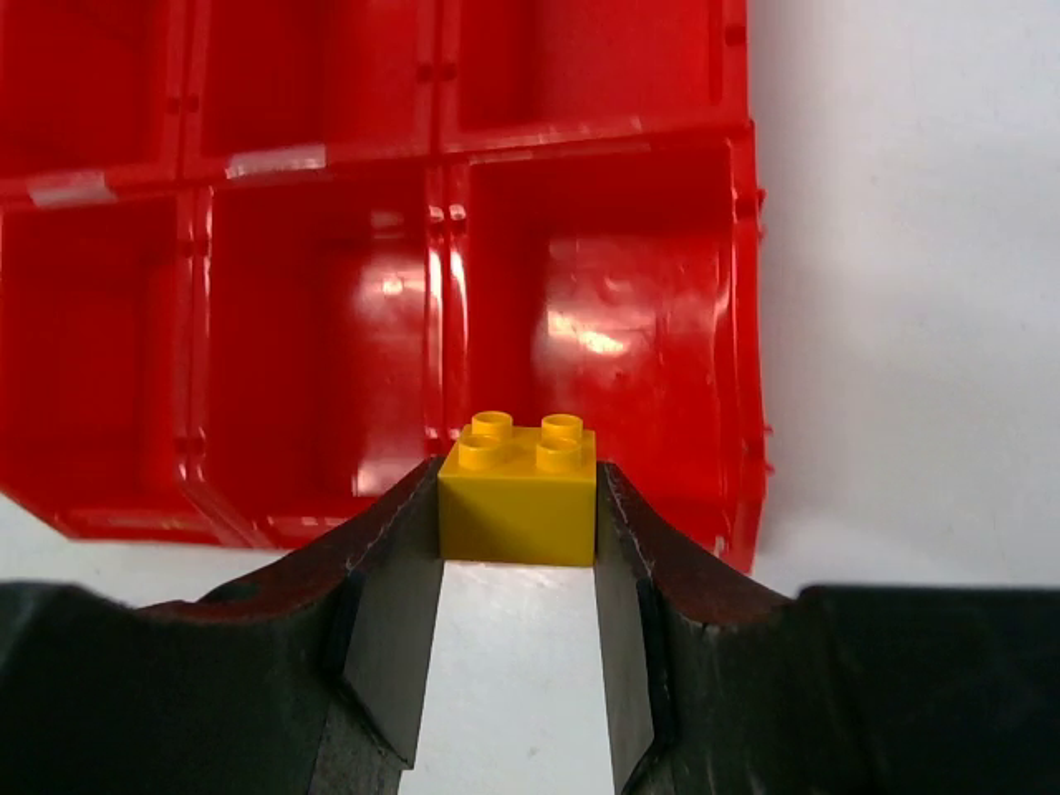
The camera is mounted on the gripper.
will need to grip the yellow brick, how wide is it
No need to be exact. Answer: 30 millimetres
